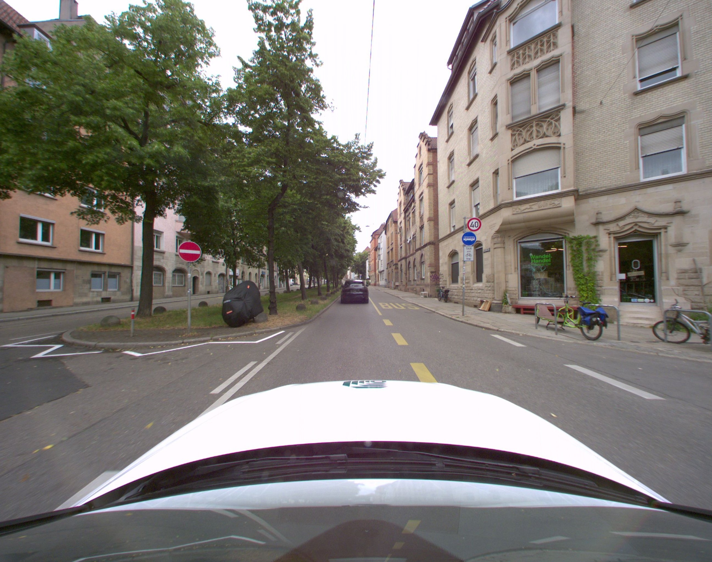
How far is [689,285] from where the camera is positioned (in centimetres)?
898

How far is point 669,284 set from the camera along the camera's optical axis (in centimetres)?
928

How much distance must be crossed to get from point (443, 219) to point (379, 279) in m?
46.1

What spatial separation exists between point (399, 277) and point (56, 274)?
34.5m

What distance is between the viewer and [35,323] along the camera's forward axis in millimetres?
11209

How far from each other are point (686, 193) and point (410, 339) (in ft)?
35.9

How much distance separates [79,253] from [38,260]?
232cm

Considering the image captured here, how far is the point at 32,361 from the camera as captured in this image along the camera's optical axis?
560cm

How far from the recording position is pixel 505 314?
11437 mm

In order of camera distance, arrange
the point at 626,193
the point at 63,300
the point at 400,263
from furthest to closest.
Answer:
the point at 400,263 > the point at 63,300 > the point at 626,193

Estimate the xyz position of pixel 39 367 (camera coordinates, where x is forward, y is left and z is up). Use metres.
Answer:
(5.08, 6.13, -1.65)

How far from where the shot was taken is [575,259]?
10938 mm

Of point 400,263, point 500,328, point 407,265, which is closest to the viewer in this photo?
point 500,328

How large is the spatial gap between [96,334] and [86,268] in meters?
14.9

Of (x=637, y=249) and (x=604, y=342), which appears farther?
(x=637, y=249)

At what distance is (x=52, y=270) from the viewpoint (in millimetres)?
16158

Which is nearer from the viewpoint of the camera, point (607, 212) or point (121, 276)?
point (607, 212)

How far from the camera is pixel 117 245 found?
67.1ft

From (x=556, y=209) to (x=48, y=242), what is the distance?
89.6 feet

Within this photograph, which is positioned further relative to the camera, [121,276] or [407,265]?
[407,265]

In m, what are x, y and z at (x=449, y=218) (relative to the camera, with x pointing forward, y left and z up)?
(18.95, -6.33, 4.25)

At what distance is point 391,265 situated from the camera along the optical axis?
1897 inches

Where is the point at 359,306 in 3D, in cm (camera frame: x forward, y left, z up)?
(1600, 12, -164)
